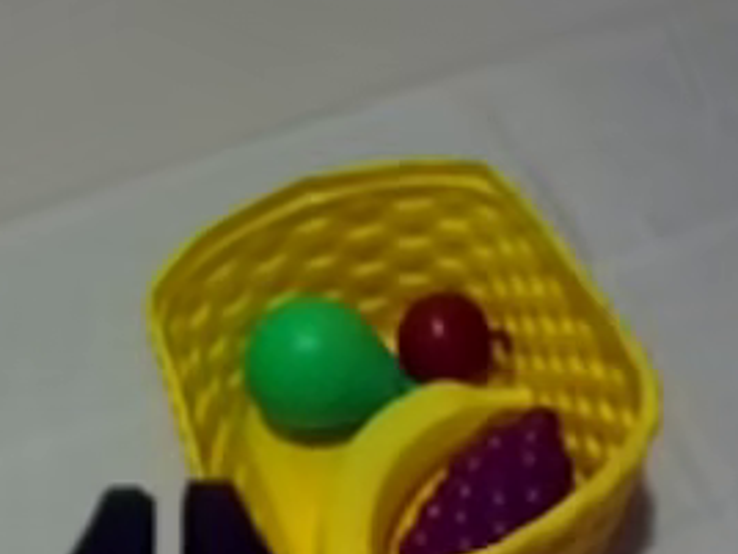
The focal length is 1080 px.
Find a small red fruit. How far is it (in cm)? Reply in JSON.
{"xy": [452, 343], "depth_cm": 49.5}
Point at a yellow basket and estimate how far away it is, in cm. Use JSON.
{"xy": [375, 235], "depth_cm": 52.2}
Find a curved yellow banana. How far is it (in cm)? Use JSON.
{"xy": [419, 431], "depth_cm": 47.4}
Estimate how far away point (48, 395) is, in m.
0.597
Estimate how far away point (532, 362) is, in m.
0.484
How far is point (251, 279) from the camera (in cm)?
51.6
